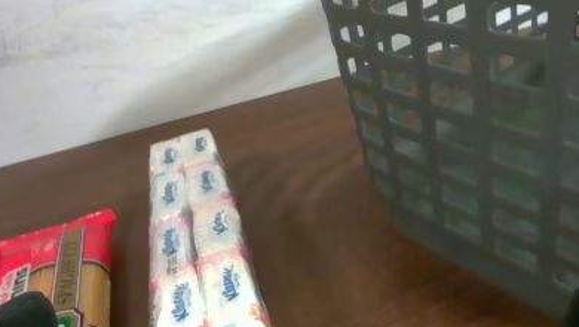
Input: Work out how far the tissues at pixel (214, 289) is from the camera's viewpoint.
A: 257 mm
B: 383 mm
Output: A
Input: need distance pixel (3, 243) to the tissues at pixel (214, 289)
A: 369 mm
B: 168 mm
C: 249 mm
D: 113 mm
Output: C
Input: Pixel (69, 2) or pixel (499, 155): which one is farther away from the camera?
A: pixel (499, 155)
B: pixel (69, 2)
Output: B
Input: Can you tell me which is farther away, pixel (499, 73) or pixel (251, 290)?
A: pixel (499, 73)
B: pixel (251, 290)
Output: B
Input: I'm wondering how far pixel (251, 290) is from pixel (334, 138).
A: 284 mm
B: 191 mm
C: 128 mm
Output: A
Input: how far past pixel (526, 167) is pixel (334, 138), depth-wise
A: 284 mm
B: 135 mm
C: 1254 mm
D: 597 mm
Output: A
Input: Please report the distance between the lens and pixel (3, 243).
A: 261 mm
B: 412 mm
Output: B
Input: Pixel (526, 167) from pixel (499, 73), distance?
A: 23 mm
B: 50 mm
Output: B
